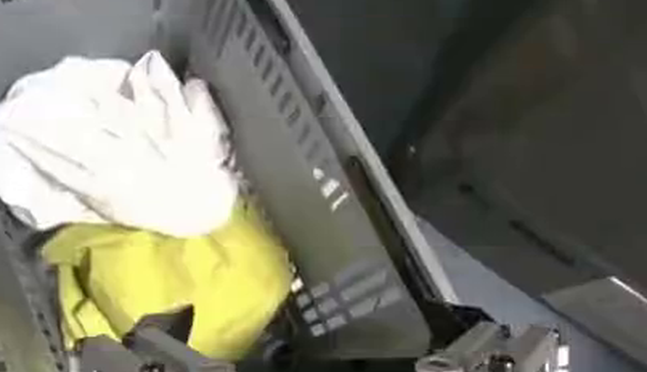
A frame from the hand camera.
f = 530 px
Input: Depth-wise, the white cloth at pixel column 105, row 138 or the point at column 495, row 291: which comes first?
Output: The white cloth at pixel column 105, row 138.
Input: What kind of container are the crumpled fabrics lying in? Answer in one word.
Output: Basket
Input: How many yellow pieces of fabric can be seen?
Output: Just one
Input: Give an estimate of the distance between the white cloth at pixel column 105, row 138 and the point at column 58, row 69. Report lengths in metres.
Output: 0.086 m.
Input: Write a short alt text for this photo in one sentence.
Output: A gripper reaches over a grey plastic basket holding crumpled white and yellow cloths.
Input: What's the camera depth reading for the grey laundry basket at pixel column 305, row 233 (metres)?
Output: 0.510 m.
